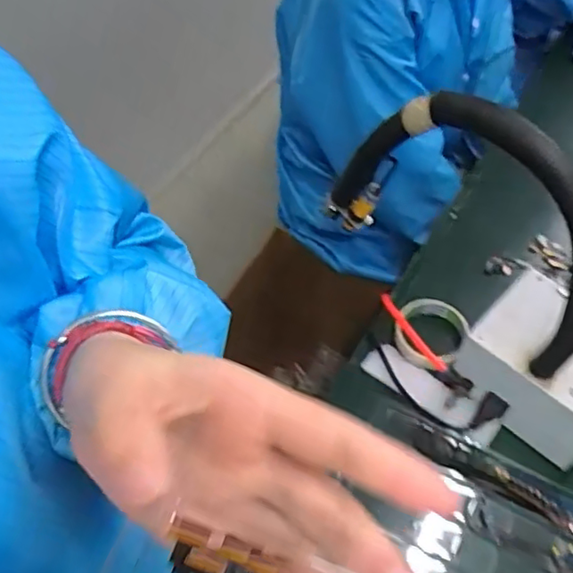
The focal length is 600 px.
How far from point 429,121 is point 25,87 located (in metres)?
0.369

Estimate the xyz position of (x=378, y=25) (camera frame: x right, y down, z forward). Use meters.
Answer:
(0.106, -0.302, 0.705)

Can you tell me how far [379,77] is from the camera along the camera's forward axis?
0.757 metres

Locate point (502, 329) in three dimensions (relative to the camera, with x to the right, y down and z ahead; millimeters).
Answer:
(248, 49, 686)

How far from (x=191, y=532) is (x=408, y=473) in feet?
0.216

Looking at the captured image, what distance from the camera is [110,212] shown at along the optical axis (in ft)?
0.979

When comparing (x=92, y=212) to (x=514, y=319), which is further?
(x=514, y=319)

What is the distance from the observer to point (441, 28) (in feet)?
2.533

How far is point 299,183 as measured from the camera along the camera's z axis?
999mm

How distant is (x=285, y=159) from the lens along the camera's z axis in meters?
0.988

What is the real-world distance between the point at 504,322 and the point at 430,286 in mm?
134

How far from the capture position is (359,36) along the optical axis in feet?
2.356

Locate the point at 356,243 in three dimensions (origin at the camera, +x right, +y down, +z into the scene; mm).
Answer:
(121, -73, 1031)

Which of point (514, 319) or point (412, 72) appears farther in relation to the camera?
point (412, 72)

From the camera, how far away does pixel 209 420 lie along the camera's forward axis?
18.8 centimetres

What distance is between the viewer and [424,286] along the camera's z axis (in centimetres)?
79.6

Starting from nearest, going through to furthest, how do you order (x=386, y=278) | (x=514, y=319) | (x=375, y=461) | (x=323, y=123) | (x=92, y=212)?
(x=375, y=461)
(x=92, y=212)
(x=514, y=319)
(x=323, y=123)
(x=386, y=278)

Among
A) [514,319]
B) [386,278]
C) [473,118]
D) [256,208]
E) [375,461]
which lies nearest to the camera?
[375,461]

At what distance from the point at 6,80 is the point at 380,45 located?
57.3 centimetres

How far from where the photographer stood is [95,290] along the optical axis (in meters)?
0.273

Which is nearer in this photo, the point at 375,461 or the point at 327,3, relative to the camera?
the point at 375,461

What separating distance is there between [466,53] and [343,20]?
0.224 metres

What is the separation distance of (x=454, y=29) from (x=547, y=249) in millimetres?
315
